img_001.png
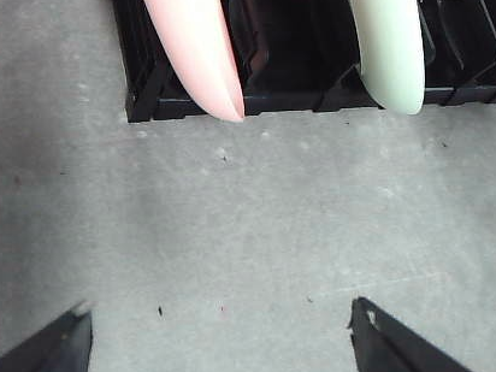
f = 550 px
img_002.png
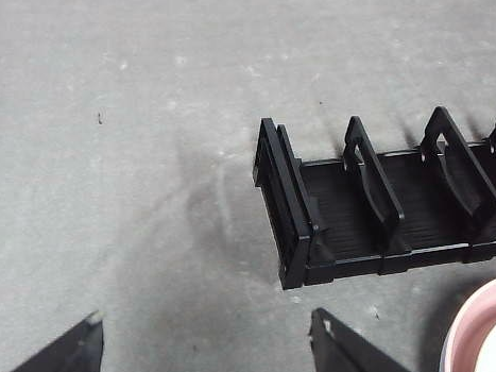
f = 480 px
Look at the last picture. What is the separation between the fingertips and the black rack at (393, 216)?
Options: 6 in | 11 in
11 in

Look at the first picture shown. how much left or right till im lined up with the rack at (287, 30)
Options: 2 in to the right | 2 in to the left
2 in to the right

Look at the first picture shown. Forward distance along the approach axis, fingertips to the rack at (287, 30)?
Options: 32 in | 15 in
15 in

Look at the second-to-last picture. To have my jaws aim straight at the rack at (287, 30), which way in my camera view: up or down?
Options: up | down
up

